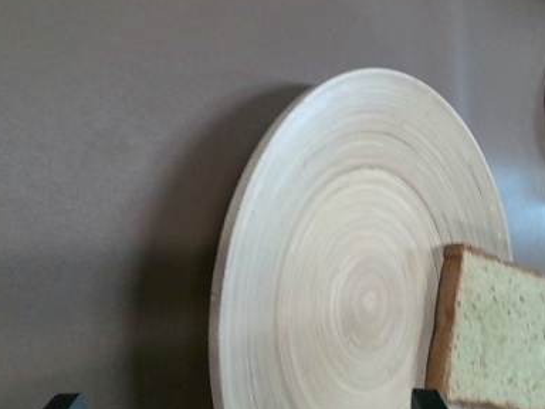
Which is further into the scene, pixel x=496, y=7 or pixel x=425, y=50?
Pixel x=496, y=7
Which is further into the scene, pixel x=158, y=74 or pixel x=415, y=313?
Pixel x=415, y=313
Find the depth of pixel x=36, y=250.
0.235 m
Give me the depth of pixel x=24, y=300.
0.231 m
Can you tell how far pixel x=75, y=252 is from the camera?
0.247 m
